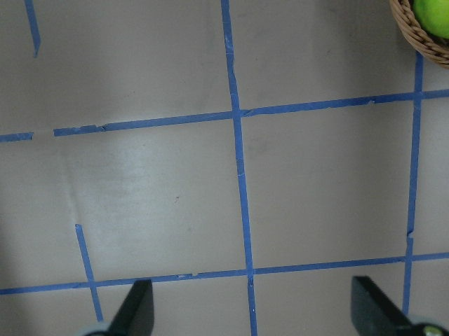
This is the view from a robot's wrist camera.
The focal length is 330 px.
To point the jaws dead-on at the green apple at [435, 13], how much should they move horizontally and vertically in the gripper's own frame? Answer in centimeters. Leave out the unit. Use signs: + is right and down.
20.2, -19.6
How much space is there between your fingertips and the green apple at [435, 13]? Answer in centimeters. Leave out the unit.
34.3
